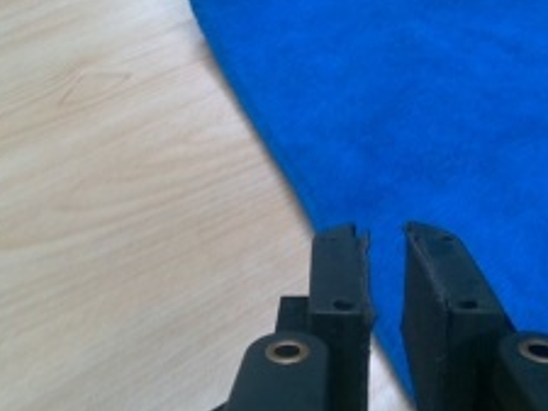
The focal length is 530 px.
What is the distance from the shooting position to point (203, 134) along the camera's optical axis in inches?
8.74

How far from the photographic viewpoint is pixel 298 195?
0.20 metres

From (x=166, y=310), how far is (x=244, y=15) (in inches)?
6.27

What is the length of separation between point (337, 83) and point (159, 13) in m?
0.10

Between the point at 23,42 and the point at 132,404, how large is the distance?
0.601 feet

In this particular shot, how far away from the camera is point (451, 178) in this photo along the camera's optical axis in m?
0.20

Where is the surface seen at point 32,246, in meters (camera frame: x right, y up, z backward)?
(-0.082, -0.015, -0.190)

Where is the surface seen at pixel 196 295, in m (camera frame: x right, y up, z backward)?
(-0.025, -0.030, -0.177)

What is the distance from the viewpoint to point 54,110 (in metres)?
0.23

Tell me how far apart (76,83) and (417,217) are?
0.515 ft

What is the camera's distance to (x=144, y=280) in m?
0.18

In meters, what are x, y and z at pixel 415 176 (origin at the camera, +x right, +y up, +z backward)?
(0.055, 0.011, -0.203)

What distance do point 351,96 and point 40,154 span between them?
0.13 m

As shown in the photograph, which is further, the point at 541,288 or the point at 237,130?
the point at 237,130

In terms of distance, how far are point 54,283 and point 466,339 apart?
147 millimetres

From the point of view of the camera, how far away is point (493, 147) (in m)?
0.21

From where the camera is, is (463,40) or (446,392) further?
(463,40)

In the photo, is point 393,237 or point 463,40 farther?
point 463,40

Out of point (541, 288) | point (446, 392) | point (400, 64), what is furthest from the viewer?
point (400, 64)

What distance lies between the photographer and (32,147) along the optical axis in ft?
0.72

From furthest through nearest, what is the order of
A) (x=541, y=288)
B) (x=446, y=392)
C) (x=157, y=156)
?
(x=157, y=156)
(x=541, y=288)
(x=446, y=392)

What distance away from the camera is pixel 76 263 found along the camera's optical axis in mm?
186

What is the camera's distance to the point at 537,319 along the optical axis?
0.16 m
